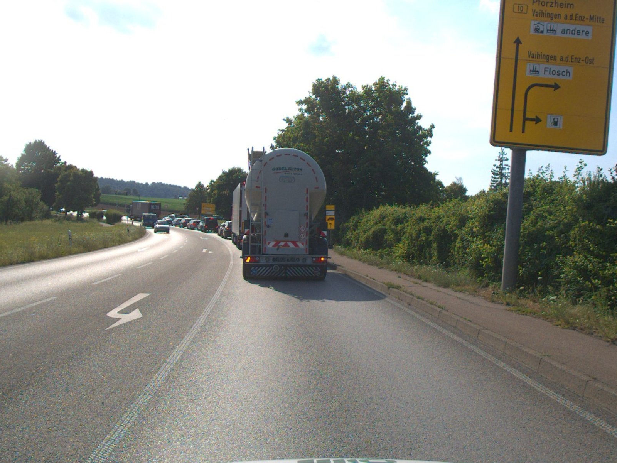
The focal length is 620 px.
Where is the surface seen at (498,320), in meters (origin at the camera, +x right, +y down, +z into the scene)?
(2.98, 1.32, 9.73)

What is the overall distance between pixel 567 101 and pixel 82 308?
1024cm

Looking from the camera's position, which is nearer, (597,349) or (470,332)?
(597,349)

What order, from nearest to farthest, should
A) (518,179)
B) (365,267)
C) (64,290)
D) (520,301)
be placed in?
(520,301)
(64,290)
(518,179)
(365,267)

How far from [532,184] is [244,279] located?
830 cm

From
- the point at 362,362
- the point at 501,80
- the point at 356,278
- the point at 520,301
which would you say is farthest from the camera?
the point at 356,278

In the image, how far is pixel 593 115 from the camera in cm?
1306

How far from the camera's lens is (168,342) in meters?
8.23

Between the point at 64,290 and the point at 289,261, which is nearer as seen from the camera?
the point at 64,290

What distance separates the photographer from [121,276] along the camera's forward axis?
58.9 ft

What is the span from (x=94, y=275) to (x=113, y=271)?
165cm

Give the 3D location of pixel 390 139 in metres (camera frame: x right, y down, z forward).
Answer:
(6.15, -6.54, 46.38)

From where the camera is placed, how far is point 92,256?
89.6 ft

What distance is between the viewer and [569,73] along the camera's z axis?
13.0 meters

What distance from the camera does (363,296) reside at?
46.6ft

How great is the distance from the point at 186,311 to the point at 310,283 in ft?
22.6

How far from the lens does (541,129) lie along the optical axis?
513 inches

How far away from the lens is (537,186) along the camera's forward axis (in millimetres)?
15717

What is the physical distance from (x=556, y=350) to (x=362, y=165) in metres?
36.3

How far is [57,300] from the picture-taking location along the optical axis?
1219 cm

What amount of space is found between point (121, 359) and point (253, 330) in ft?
8.23

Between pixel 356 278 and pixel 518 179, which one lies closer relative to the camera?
pixel 518 179

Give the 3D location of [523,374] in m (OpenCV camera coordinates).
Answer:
(2.33, 1.47, 6.71)
